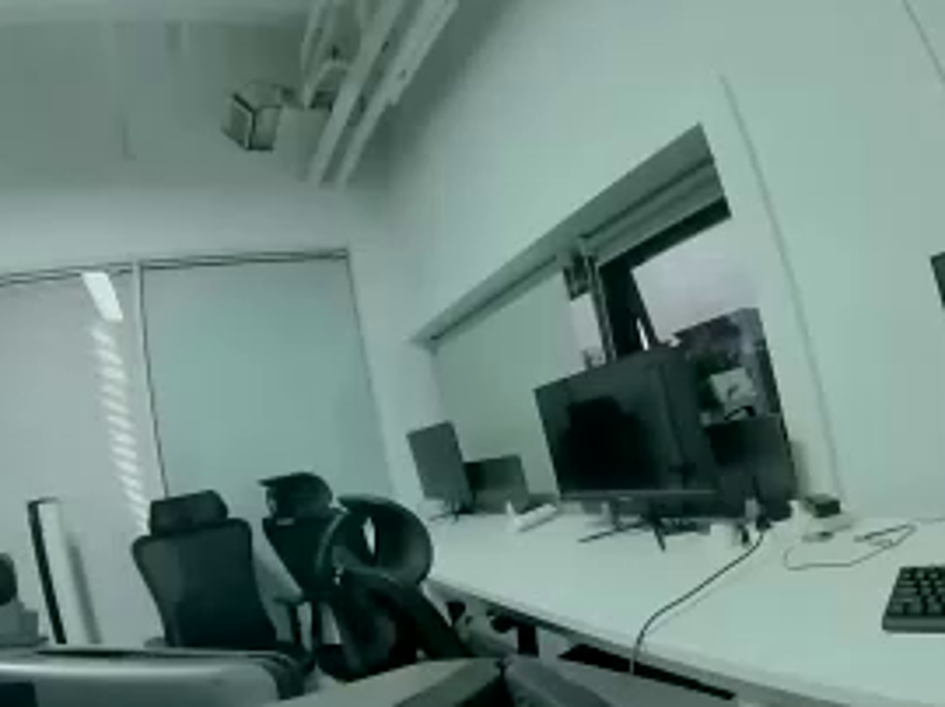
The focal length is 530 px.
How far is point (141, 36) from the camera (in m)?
2.49
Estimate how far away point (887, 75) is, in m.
0.86
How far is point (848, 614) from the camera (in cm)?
63.1
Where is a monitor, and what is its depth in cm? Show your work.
Pixel: (621, 428)
Opposite edges: (608, 364), (643, 499)
Size in pixels = √((643 − 608)² + (499 − 364)²) = 139 px
Actual size ≈ 36.3 cm
Distance = focal length × actual size ÷ size in pixels = 530 × 36.3 ÷ 139 = 138.4 cm
